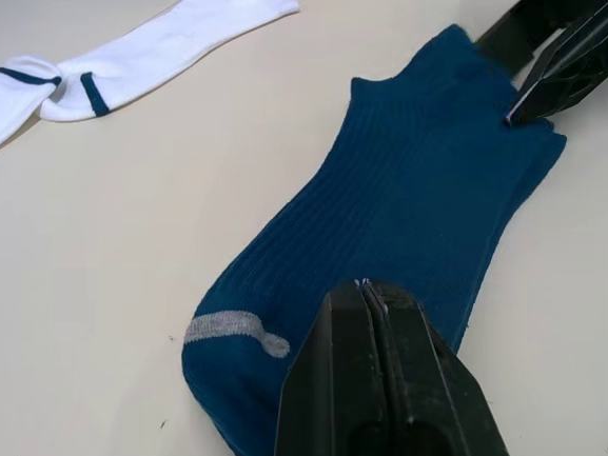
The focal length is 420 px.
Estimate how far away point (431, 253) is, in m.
0.14
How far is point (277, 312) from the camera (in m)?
0.12
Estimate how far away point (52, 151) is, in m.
0.23
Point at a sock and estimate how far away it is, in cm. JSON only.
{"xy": [414, 194], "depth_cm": 15.8}
